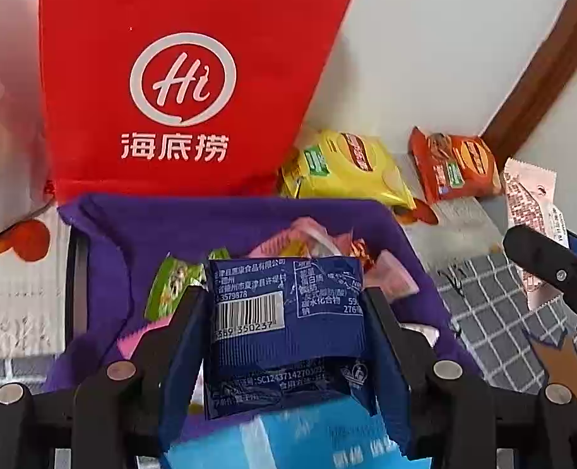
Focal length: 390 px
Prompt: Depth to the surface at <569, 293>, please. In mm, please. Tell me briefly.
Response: The surface at <569, 293> sits 135mm from the camera.

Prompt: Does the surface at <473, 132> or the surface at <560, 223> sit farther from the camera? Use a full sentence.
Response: From the camera's viewpoint, the farther of the surface at <473, 132> and the surface at <560, 223> is the surface at <473, 132>.

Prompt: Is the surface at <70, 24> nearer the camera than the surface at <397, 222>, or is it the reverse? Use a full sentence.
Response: Depth-wise, of the surface at <70, 24> and the surface at <397, 222>, the nearer is the surface at <70, 24>.

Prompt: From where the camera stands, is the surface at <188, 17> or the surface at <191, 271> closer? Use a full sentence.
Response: Between the surface at <188, 17> and the surface at <191, 271>, the one more in the foreground is the surface at <188, 17>.

